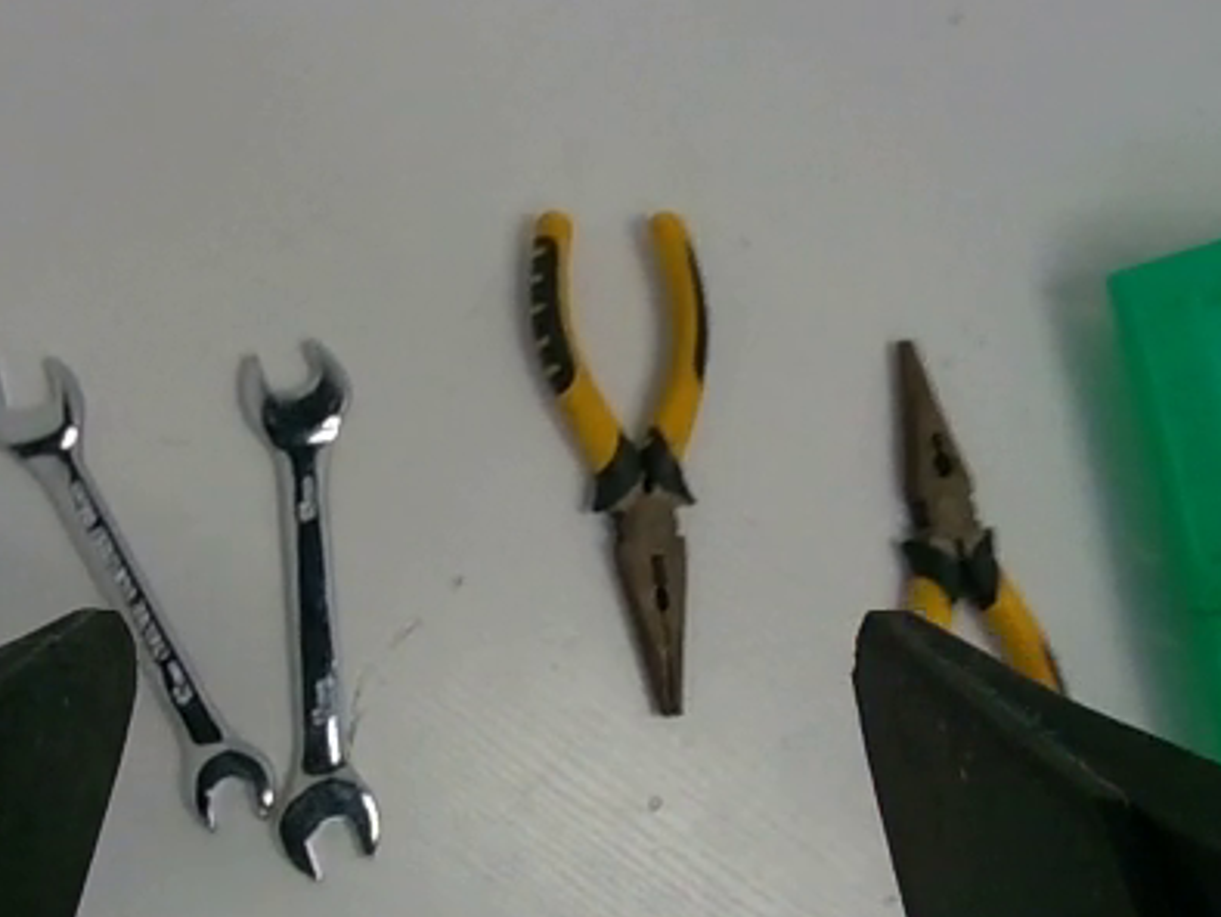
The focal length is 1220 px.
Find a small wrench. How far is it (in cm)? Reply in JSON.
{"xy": [44, 432], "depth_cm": 34.9}
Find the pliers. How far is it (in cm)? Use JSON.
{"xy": [636, 478], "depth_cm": 37.7}
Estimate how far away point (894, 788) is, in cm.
13.6
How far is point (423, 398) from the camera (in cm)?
37.7
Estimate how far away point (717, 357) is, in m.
0.403
